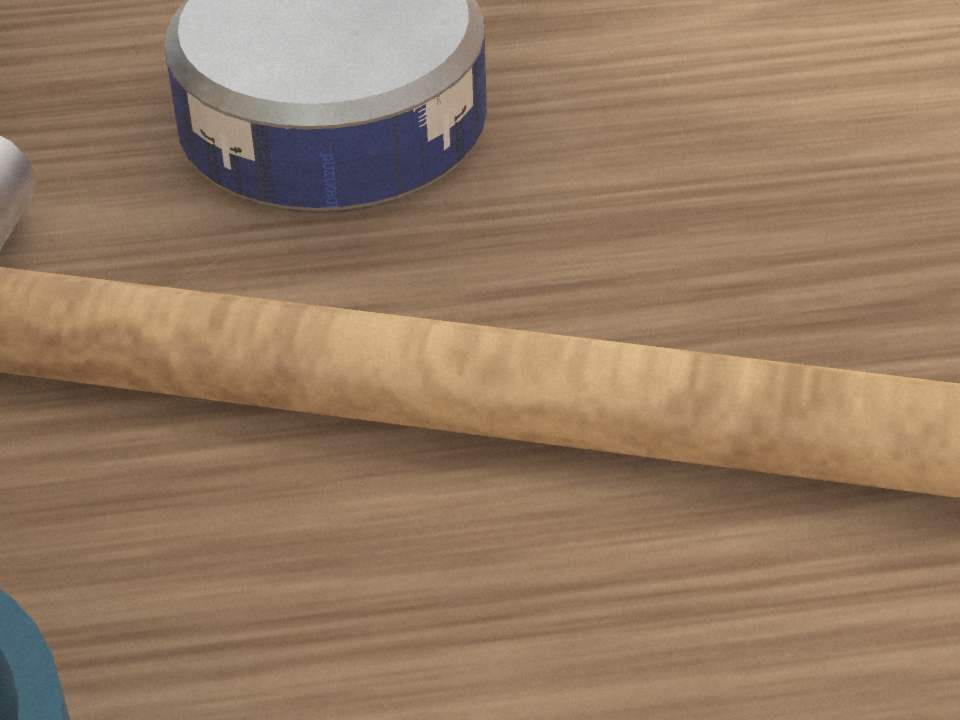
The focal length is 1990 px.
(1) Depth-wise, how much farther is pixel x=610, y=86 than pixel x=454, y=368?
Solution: 11.8 centimeters
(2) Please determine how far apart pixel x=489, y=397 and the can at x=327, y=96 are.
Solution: 10.3 centimeters
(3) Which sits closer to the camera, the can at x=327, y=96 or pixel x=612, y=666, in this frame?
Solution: pixel x=612, y=666
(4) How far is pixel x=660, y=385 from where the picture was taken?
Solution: 43.7 centimeters
